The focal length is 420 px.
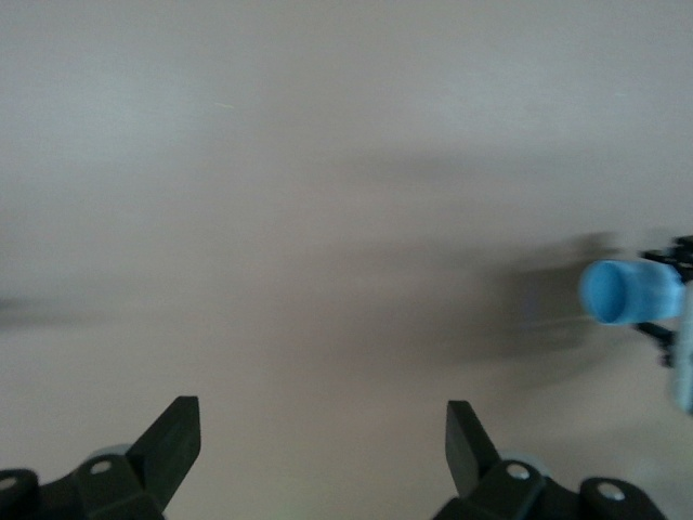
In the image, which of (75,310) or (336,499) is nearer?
(75,310)

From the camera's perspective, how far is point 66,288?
42.9 centimetres

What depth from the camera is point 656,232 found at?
526 mm

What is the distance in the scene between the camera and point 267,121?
1.362 ft

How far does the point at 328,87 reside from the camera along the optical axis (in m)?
0.415

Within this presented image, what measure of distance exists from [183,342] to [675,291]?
51.5cm

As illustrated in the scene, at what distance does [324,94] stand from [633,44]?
344 mm

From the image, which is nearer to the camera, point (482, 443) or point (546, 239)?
point (482, 443)

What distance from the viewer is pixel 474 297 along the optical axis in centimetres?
50.9

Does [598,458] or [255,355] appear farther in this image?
[598,458]

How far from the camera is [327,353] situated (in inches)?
19.63

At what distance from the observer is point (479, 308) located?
51.4 centimetres

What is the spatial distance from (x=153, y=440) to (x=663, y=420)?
74.3 cm

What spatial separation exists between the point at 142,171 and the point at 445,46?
32.8 centimetres

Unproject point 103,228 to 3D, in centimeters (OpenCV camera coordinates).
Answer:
(-24.7, -3.7, 41.8)

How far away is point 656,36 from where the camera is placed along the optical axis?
454mm

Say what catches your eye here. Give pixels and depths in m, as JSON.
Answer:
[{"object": "cup", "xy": [628, 290], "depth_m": 0.435}]

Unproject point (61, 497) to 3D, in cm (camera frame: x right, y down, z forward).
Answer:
(-7.1, 5.7, 10.2)
